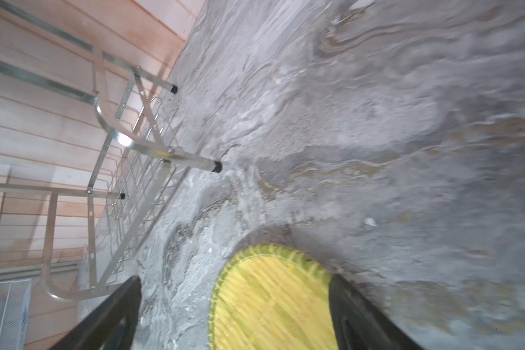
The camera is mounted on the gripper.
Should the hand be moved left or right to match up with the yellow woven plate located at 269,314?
The answer is right.
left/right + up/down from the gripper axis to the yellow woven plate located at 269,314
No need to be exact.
The gripper should go 3cm to the right and 13cm down.
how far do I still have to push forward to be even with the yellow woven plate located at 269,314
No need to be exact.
About 6cm along the axis.
